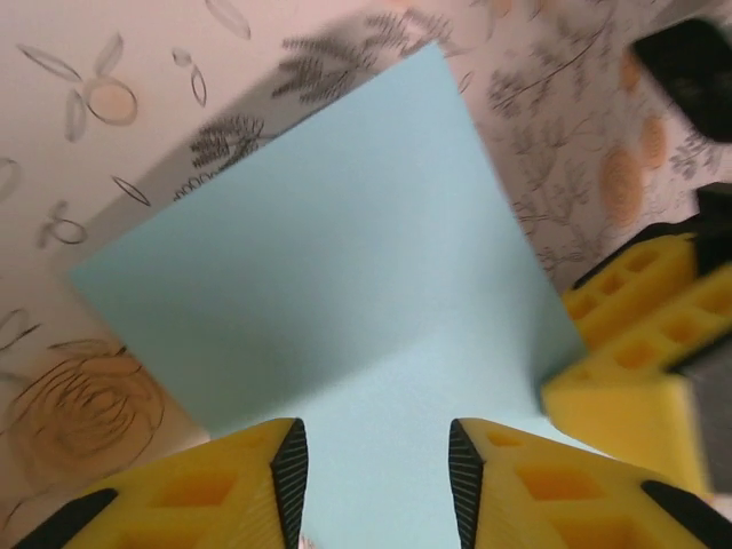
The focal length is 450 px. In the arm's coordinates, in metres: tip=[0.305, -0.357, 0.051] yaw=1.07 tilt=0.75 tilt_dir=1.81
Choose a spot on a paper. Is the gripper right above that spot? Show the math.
Paper: pixel (355, 286)
Where the gripper would land: (324, 412)
Gap right in the image ≈ 0.006 m
Gap up in the image ≈ 0.033 m
Image right, in the arm's axes = (cos(yaw), sin(yaw)) = (cos(1.07), sin(1.07)) = (0.480, 0.877)
Image up, in the arm's axes = (-sin(yaw), cos(yaw)) = (-0.877, 0.480)
Move = gap right × image right + gap up × image up = 0.006 × (0.480, 0.877) + 0.033 × (-0.877, 0.480) = (-0.026, 0.021) m
Target = tip + move = (0.305, -0.357) + (-0.026, 0.021) = (0.279, -0.336) m
Length of the move = √((-0.026)² + 0.021²) = 0.033 m
Lined up (within 0.02 m)? 0.033 ≥ 0.02, so no
